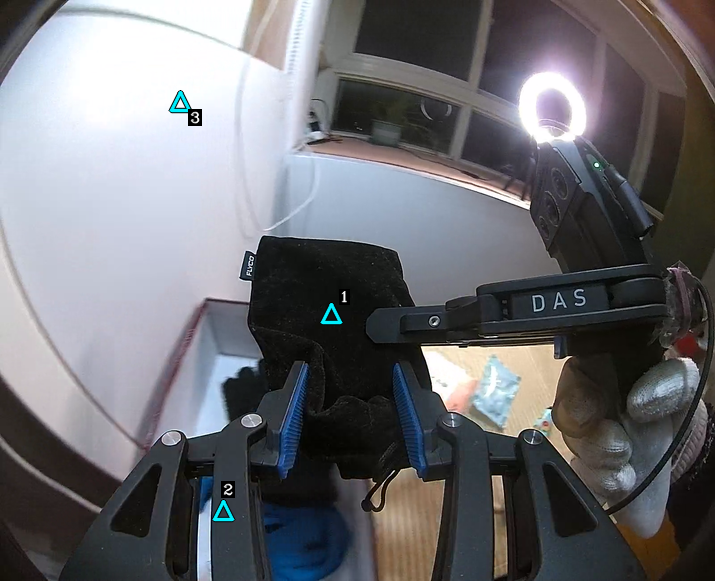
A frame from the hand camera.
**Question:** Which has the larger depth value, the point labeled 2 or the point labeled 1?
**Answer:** the point labeled 1

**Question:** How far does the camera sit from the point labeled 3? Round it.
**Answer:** 6 in

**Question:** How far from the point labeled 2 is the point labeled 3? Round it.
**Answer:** 11 in

